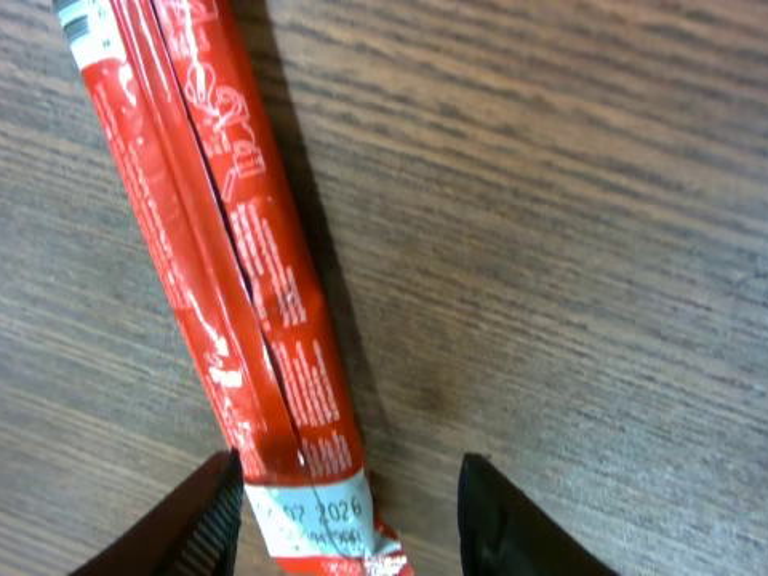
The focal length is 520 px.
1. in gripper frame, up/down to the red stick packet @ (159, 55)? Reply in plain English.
You need 70 millimetres up.
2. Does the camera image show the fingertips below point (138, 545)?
No.
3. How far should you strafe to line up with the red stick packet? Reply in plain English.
Approximately 29 millimetres to the left.
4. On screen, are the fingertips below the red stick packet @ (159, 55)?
Yes.
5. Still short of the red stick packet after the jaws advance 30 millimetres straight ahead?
no
